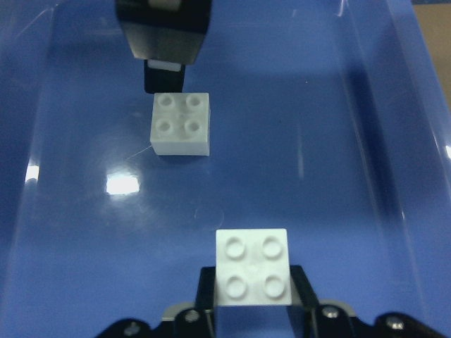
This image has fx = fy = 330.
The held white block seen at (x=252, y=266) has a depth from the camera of 14 cm.
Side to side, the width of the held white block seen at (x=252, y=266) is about 3 cm.
